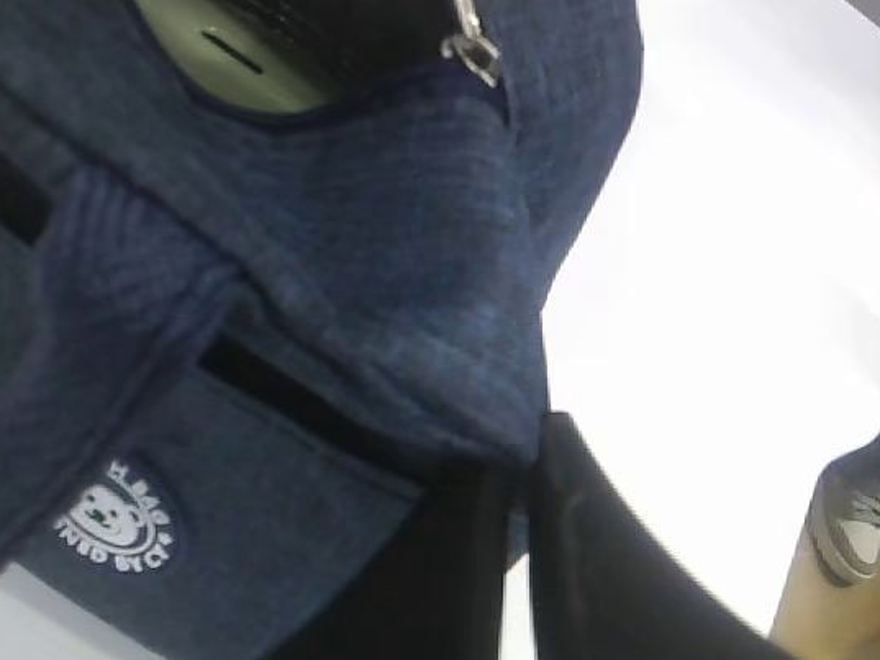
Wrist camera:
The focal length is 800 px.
Question: What lateral correction lines the TCP up with the white round logo at pixel <118, 516>? [centimeters] Roughly is fine. Reply in plain English.
Answer: Maybe 7 cm to the left.

Question: What forward distance along the tool axis separates the fingertips from the white round logo at pixel <118, 516>? [centimeters] Roughly is fine. Reply in plain English.
Answer: That'd be 2 cm.

